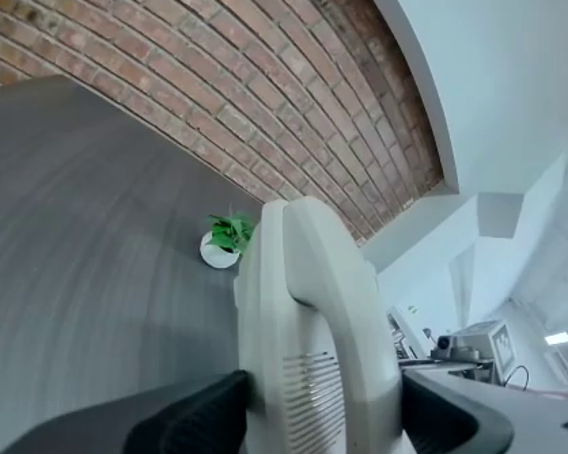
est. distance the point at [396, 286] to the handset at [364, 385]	42.3 inches
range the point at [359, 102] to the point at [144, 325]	30.2 inches
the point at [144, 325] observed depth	7.1 inches
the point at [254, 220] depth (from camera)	23.0 inches
